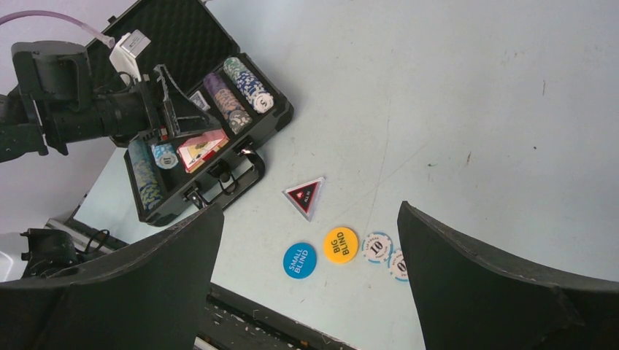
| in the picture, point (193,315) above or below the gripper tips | below |
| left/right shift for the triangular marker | left: 14 millimetres |
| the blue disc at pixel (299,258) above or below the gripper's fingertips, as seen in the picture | below |
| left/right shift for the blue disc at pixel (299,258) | left: 16 millimetres |
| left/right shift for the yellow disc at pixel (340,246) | right: 41 millimetres |
